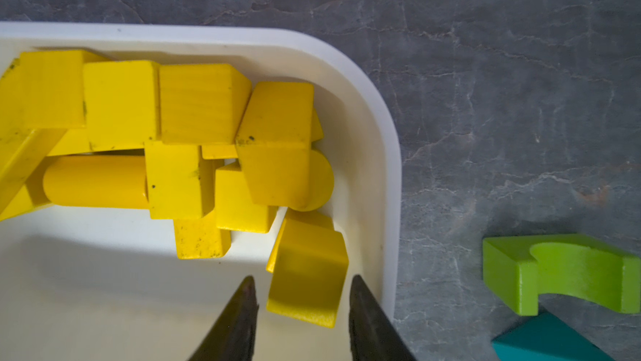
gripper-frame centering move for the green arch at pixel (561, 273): 0.149 m right; 0.032 m down
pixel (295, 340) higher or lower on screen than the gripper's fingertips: lower
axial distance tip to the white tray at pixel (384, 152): 0.017 m
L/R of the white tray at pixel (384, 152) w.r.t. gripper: right
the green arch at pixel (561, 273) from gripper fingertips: 0.156 m
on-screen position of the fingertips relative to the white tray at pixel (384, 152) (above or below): below
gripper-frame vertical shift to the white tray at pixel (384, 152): 0.049 m up
